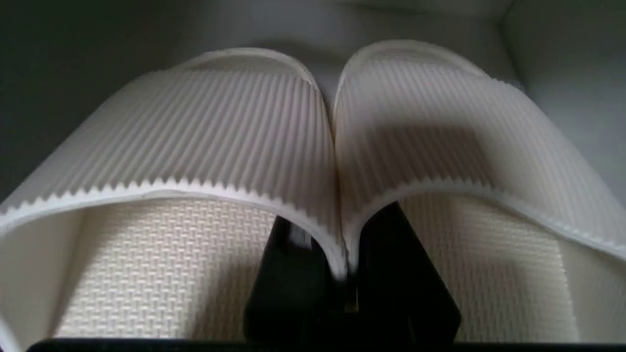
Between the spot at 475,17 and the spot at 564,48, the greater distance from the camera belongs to the spot at 475,17.
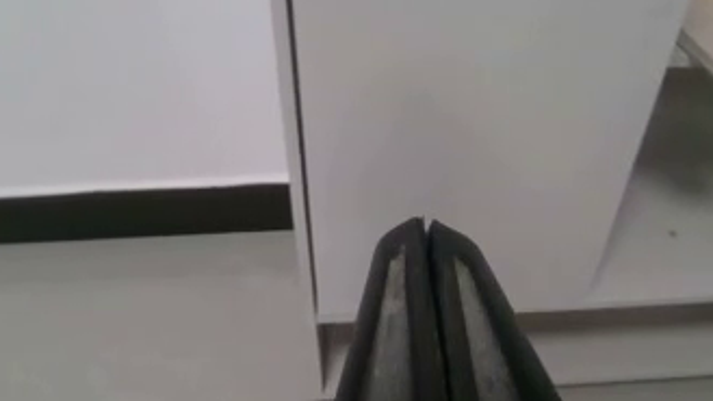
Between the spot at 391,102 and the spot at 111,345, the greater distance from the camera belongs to the spot at 111,345.
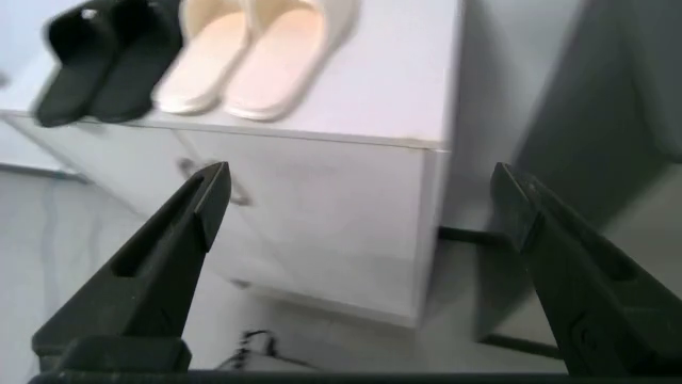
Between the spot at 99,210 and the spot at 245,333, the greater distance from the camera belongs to the spot at 99,210.
